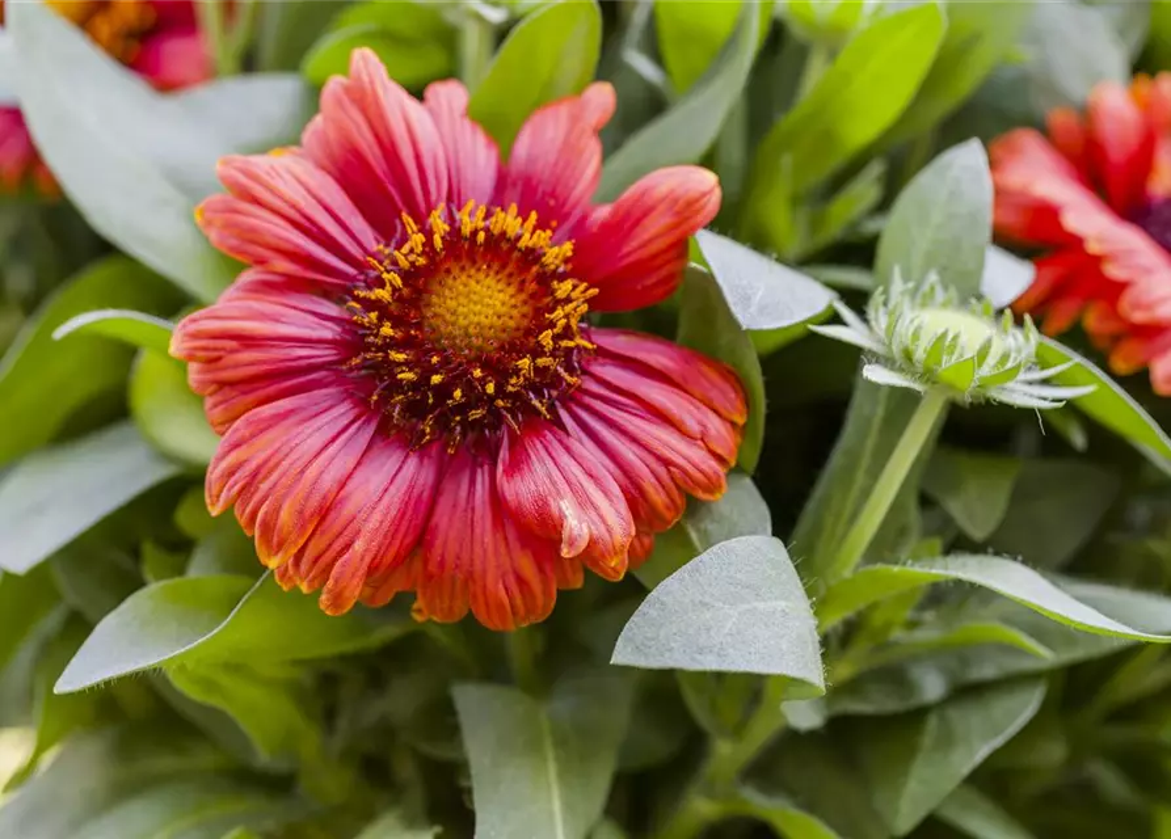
please estimate depth for the green leaf at column 220, row 629

21.0cm from the camera.

Find the depth of the green flower bud with bracts at column 950, row 348.

The camera is 20.3cm from the green flower bud with bracts at column 950, row 348.

What depth does the camera see the ring of orange stamens at column 468, row 323 at?

The camera is 21.3cm from the ring of orange stamens at column 468, row 323.

Let me know the depth of the flower stem at column 888, row 484.

21.7cm.

Which one is deeper in the image, point column 184, row 146 or point column 575, row 355?

point column 184, row 146

Distance of point column 740, row 636 from camera < 9cm? (Y/N)

N

is the large daisy-like flower at column 451, row 357 closer than 40cm to the camera
(Y/N)

Y

